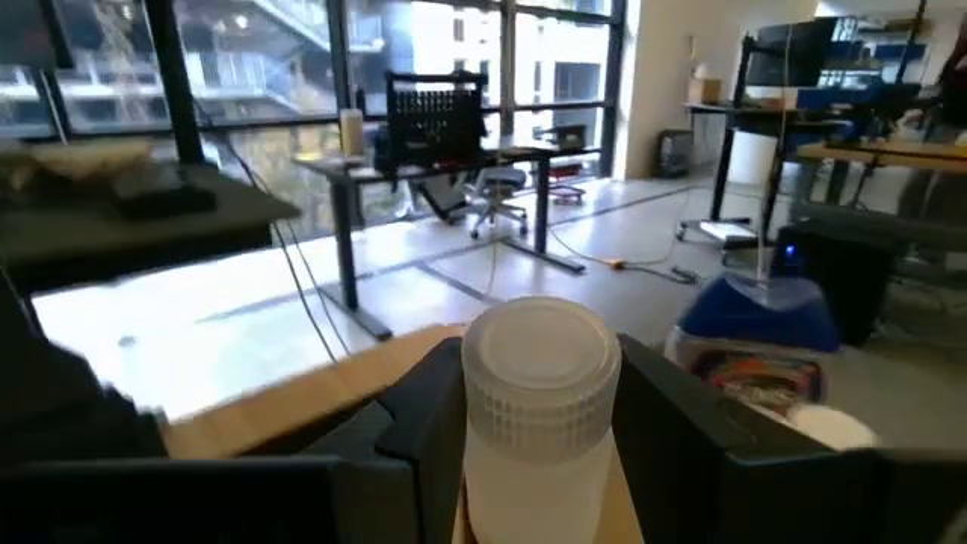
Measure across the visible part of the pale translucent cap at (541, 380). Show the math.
Actual size ≈ 3.2 cm
Edges: (541, 298), (541, 461)
Size in pixels = 461 - 298 = 163 px
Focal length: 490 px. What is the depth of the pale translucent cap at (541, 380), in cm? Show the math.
Depth = focal length * actual size / size in pixels = 490 * 3.2 / 163 = 9.6 cm
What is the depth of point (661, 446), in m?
0.076
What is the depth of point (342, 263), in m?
2.597
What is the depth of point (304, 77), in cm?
332.4
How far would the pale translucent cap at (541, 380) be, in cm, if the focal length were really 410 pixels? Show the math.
Depth = focal length * actual size / size in pixels = 410 * 3.2 / 163 = 8.0 cm
